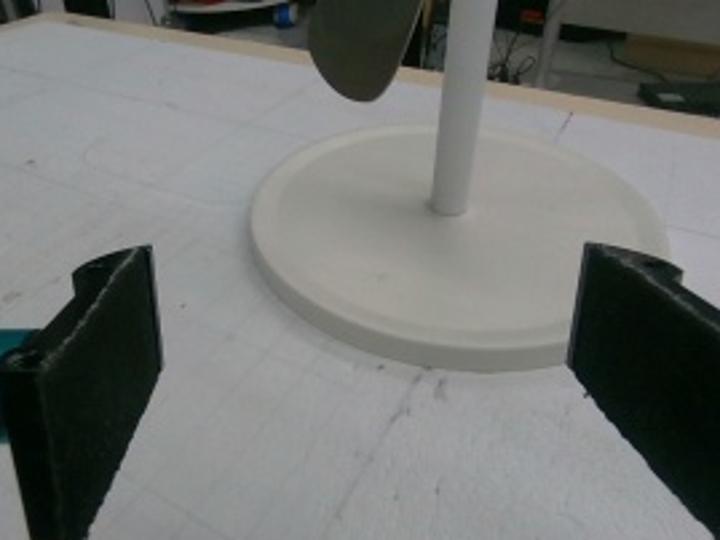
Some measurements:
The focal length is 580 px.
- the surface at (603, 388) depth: 9.9 centimetres
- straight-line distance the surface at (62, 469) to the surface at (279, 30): 308.3 centimetres
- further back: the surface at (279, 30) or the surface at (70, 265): the surface at (279, 30)
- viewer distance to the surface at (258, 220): 28.8 centimetres
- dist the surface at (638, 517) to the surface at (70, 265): 25.7 centimetres
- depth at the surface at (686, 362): 8.0 centimetres
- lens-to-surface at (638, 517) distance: 18.6 centimetres
